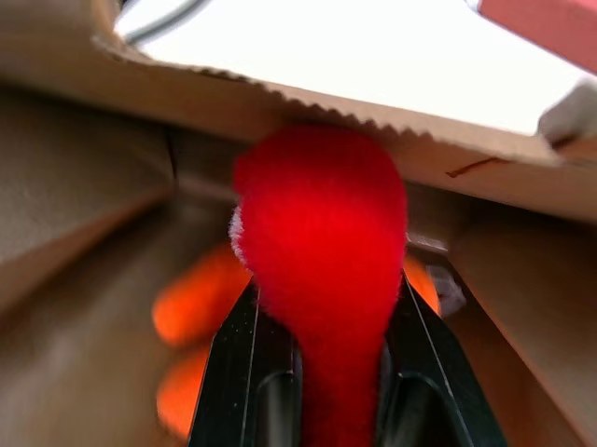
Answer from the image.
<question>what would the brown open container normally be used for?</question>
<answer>It's for holding or carrying things.</answer>
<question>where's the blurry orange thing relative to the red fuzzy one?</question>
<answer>Behind and below it</answer>
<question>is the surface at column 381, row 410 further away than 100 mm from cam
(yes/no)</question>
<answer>No.</answer>
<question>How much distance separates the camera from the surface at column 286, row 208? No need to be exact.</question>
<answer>64 mm.</answer>
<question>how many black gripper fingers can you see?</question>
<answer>There are two.</answer>
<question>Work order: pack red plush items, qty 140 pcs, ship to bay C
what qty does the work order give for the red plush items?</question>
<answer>The work order gives 140 pcs.</answer>
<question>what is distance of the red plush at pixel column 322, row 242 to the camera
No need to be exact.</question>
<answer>58 mm.</answer>
